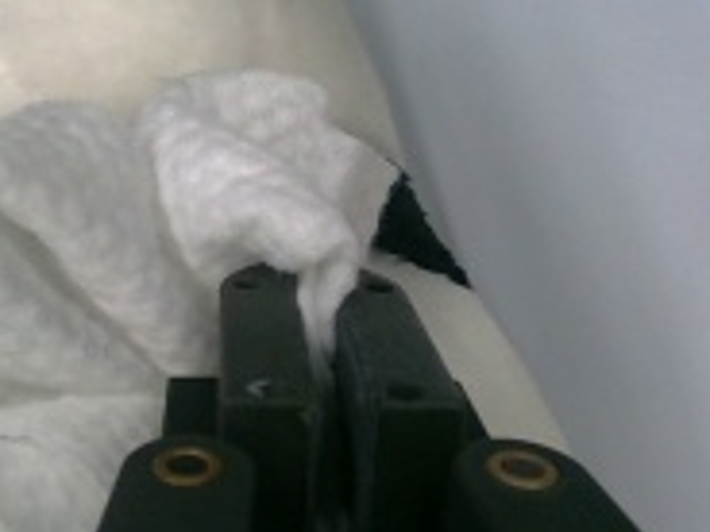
- farther item, the surface at column 98, row 229 vs the surface at column 275, row 391: surface at column 98, row 229
- farther item, the surface at column 55, row 518 vs the surface at column 650, row 402: surface at column 650, row 402
- farther item, the surface at column 650, row 237 vs the surface at column 25, row 341: surface at column 650, row 237
